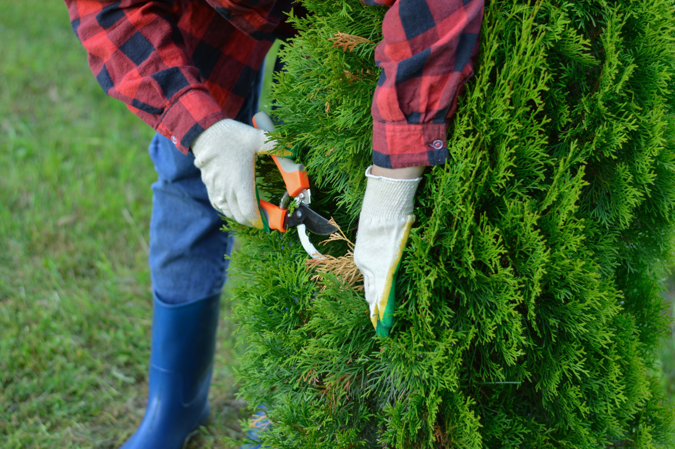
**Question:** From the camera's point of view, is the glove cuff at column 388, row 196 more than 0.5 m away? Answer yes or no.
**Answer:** Yes

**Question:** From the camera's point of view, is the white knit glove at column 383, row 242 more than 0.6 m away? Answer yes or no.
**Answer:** Yes

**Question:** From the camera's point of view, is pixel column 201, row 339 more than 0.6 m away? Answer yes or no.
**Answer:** Yes

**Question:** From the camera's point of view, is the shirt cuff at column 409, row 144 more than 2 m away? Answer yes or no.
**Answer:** No

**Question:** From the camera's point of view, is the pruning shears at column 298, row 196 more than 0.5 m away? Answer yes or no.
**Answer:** Yes

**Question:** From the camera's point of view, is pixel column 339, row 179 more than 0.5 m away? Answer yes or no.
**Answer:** Yes

